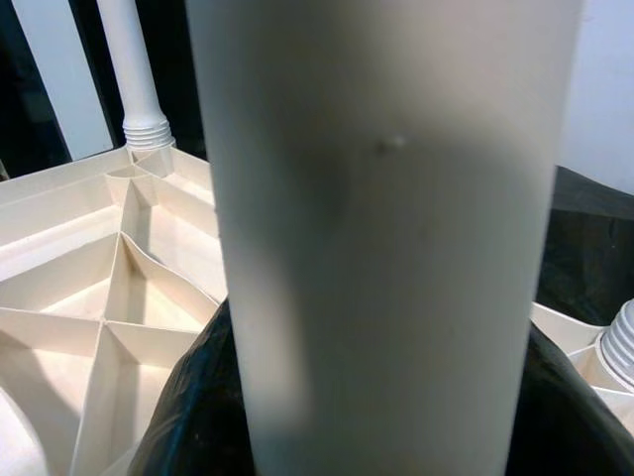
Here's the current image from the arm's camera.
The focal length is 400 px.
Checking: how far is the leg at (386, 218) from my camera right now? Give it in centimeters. 4.7 centimeters
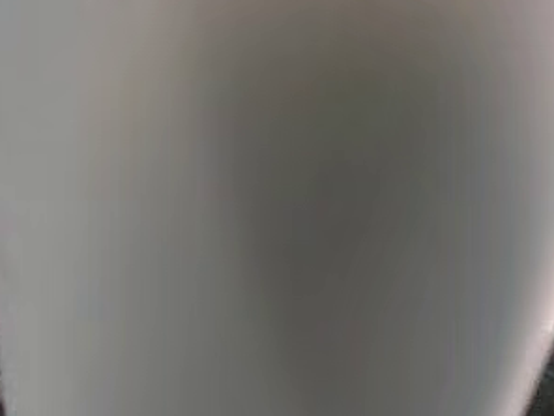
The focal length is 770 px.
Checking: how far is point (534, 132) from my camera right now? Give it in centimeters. 5.0 centimeters
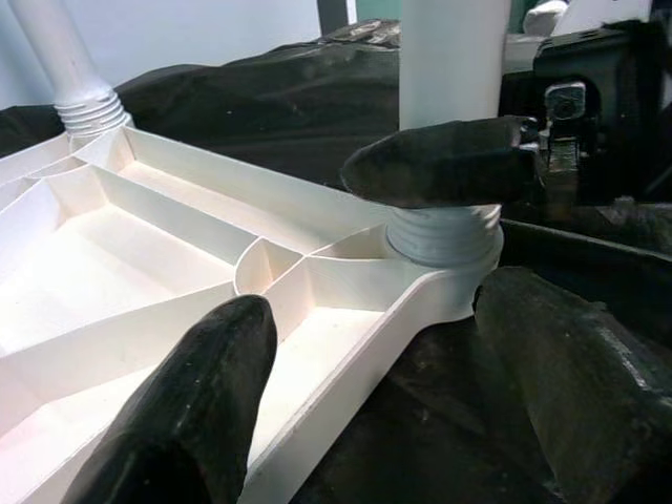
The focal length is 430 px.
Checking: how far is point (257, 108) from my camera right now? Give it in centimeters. 41.6 centimeters
